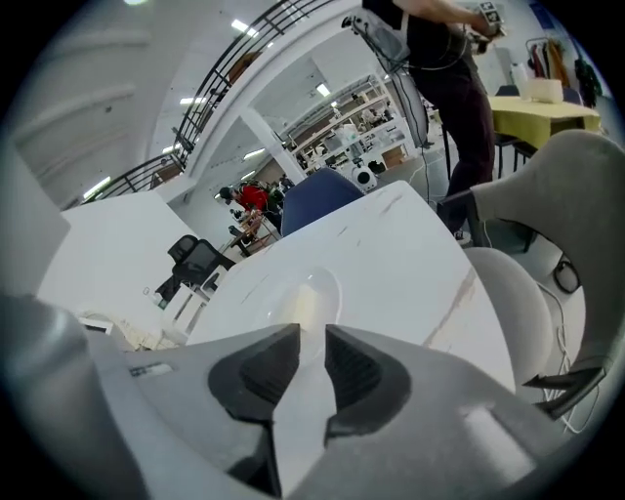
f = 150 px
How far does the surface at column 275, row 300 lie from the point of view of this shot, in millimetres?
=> It's about 229 millimetres away.
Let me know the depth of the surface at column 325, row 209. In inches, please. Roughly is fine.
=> Depth: 23 inches.
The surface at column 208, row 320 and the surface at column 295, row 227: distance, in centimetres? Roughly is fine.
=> Straight line: 48 centimetres.
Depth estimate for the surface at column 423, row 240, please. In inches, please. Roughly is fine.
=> Close to 5 inches.
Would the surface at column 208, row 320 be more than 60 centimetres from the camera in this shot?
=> no
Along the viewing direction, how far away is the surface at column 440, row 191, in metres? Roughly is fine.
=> It's about 1.17 metres away.
